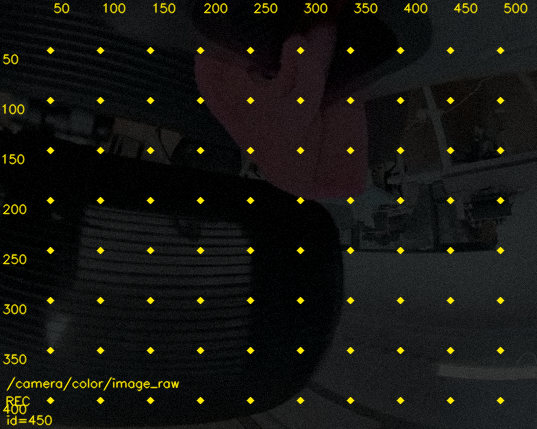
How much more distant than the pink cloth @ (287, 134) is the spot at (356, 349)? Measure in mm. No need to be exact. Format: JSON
{"value_mm": 2364}
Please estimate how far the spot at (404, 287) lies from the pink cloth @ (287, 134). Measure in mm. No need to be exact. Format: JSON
{"value_mm": 3572}
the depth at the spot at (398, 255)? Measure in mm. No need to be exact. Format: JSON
{"value_mm": 2703}
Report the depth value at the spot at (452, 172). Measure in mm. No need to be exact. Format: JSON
{"value_mm": 728}
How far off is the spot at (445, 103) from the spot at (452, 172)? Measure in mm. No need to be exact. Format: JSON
{"value_mm": 790}
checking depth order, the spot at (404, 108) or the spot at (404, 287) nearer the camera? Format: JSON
{"value": "spot at (404, 108)"}
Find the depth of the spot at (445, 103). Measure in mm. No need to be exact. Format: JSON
{"value_mm": 919}
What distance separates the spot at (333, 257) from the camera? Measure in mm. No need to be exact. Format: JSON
{"value_mm": 90}
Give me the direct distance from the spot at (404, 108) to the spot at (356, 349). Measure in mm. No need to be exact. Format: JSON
{"value_mm": 3493}
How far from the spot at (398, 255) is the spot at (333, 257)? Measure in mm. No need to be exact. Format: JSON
{"value_mm": 3489}
